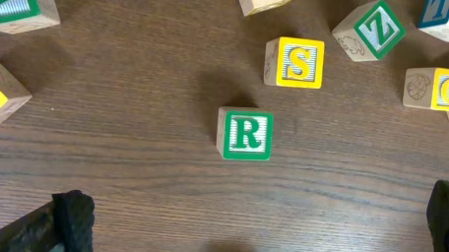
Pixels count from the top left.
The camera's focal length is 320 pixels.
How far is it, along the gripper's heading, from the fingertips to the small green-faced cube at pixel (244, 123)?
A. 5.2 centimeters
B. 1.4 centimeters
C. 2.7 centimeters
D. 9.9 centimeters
D.
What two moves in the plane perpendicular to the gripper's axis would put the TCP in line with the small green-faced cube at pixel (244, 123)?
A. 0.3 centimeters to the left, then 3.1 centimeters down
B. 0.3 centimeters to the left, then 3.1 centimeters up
A.
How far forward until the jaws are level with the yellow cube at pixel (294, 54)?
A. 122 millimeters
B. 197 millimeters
A.
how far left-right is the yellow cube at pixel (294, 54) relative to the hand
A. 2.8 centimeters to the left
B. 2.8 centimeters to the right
B.
